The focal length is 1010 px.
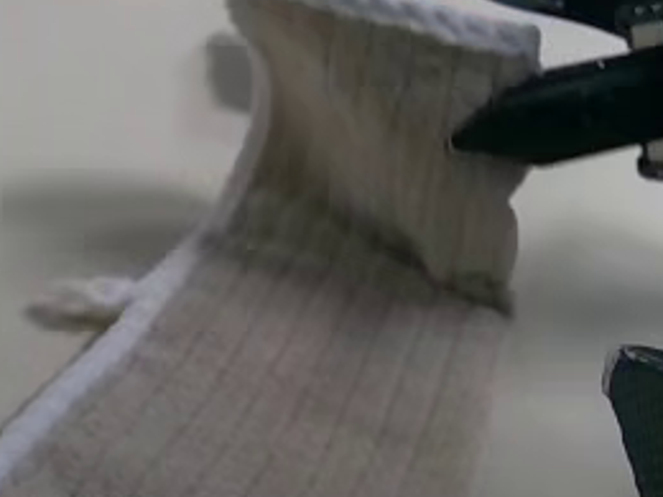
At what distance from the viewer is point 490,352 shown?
13.97 inches

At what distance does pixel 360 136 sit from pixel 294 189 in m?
0.038

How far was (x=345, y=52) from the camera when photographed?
1.173ft

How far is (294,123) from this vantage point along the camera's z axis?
38.4 centimetres

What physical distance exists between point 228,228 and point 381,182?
0.192ft

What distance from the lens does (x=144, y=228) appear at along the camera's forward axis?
36.2 cm

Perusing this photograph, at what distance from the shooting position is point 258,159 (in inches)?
15.45

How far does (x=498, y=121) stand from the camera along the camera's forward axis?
34.9 cm

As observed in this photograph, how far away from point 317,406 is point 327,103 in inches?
4.85

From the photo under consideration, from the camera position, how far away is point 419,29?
13.70 inches

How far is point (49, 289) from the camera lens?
12.20 inches

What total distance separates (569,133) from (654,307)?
10.8 cm

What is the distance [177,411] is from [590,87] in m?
0.173

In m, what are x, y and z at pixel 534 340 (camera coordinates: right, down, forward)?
(0.071, 0.033, 0.372)

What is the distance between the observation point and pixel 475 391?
0.332 metres

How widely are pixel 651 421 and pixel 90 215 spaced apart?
28.6cm

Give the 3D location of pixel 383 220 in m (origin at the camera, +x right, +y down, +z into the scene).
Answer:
(0.018, -0.010, 0.387)

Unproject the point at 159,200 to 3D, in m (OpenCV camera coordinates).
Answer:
(-0.066, -0.019, 0.383)
